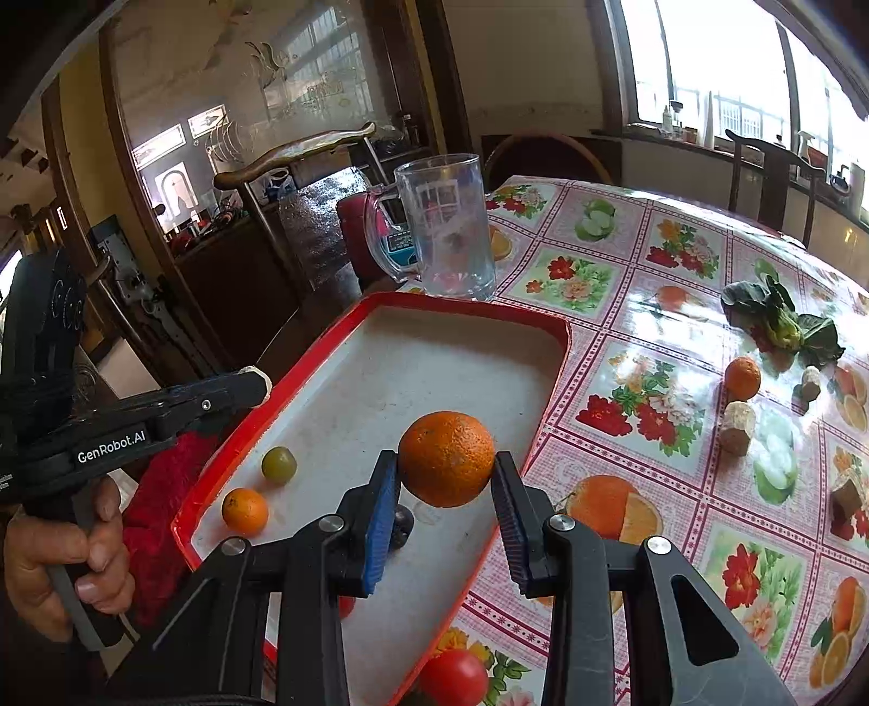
Q1. When the wrist drifts right in the image from above the large orange seen at (446,458), is it going away from or toward the green round fruit seen at (278,465)?
A1. away from

Q2. Assuming identical actual sizes, which would cover more pixels: the large orange seen at (446,458) or the green round fruit seen at (278,465)?
A2. the large orange

Q3. To swap the places of the large orange seen at (446,458) and the green round fruit seen at (278,465), which way in the image must the green round fruit seen at (278,465) move, right or left?
A3. right

Q4. If a grayscale depth render shows close things white and distant things black, which would be blacker, the green round fruit seen at (278,465) or the large orange seen at (446,458)?
A4. the green round fruit

